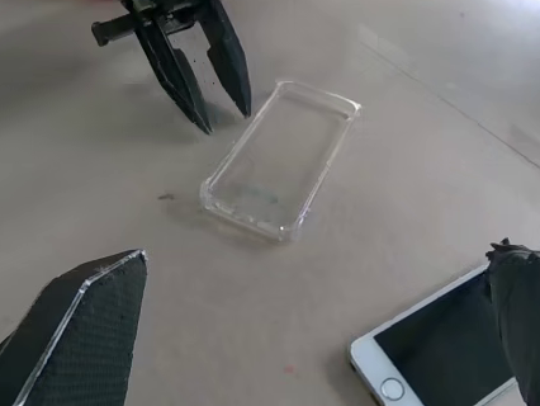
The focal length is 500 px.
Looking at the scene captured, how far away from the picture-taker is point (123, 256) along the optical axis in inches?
3.77

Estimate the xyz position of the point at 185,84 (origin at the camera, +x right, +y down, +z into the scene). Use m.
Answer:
(-0.051, -0.072, 0.307)

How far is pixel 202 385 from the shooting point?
0.222 m

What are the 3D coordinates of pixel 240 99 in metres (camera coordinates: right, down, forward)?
(-0.019, -0.066, 0.324)

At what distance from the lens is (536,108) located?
0.356 metres

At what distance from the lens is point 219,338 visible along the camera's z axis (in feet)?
0.775

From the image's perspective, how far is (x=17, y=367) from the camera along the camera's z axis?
0.200 ft

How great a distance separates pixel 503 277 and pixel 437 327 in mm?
157

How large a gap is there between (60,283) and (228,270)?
0.184 metres

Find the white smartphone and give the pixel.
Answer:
(448, 364)

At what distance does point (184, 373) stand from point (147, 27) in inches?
7.89

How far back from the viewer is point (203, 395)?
8.61 inches

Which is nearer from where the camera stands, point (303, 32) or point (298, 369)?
point (298, 369)

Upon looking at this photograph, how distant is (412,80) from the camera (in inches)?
14.42

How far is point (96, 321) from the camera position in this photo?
0.253 ft

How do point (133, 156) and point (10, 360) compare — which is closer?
point (10, 360)

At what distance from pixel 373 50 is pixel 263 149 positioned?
0.454 feet

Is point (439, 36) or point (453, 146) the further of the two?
point (439, 36)
